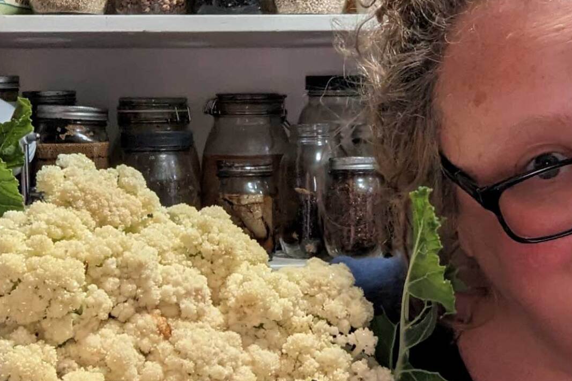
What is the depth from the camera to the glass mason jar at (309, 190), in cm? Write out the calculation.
Edges: (310, 124), (298, 258)
Real size parallel to the image plane ≈ 19.9 cm
Size in pixels = √((310 - 298)² + (258 - 124)²) = 135 px
Focal length ≈ 1080 px
Depth = focal length × real size / size in pixels = 1080 × 19.9 / 135 = 159.2 cm
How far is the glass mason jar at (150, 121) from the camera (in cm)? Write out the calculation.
Edges: (116, 124), (190, 124)
Real size parallel to the image plane ≈ 10.7 cm
Size in pixels = 190 - 116 = 74 px
Depth = focal length × real size / size in pixels = 1080 × 10.7 / 74 = 156.2 cm
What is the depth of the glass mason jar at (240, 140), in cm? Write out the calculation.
Edges: (216, 95), (215, 203)
Real size parallel to the image plane ≈ 16.2 cm
Size in pixels = √((216 - 215)² + (203 - 95)²) = 108 px
Depth = focal length × real size / size in pixels = 1080 × 16.2 / 108 = 162.0 cm
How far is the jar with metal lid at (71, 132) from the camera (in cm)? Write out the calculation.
Edges: (35, 131), (107, 131)
Real size parallel to the image plane ≈ 10.1 cm
Size in pixels = 107 - 35 = 72 px
Depth = focal length × real size / size in pixels = 1080 × 10.1 / 72 = 151.5 cm
